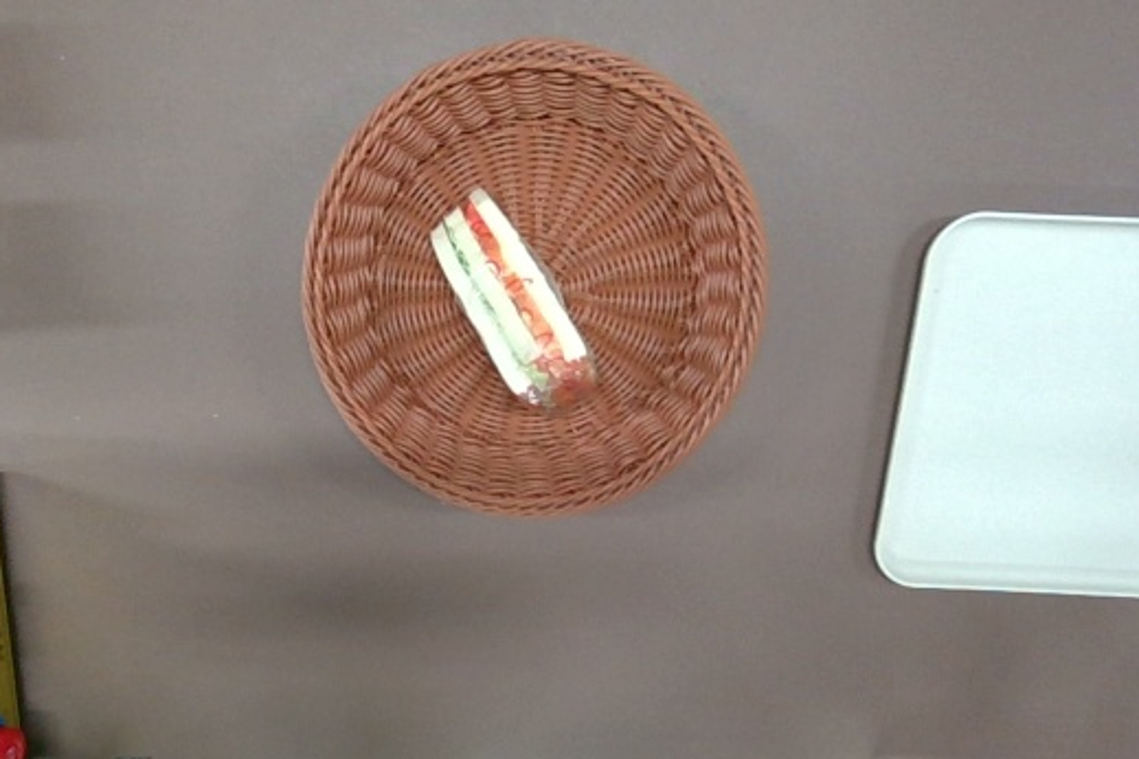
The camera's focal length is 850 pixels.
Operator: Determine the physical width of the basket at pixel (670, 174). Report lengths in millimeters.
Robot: 287 mm.
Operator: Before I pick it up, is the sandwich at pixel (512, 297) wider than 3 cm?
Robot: Yep.
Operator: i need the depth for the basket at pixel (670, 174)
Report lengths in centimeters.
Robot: 54.5 cm.
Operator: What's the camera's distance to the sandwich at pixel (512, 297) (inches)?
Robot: 19.6 in.
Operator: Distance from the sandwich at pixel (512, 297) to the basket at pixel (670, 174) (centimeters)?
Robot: 14.6 cm.
